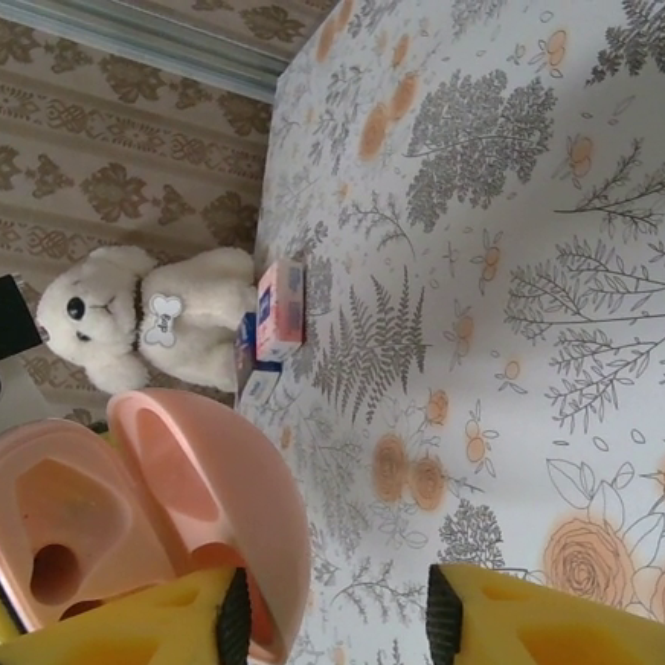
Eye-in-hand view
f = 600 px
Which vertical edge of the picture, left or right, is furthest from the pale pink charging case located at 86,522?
right
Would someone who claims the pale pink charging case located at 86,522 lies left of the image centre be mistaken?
no
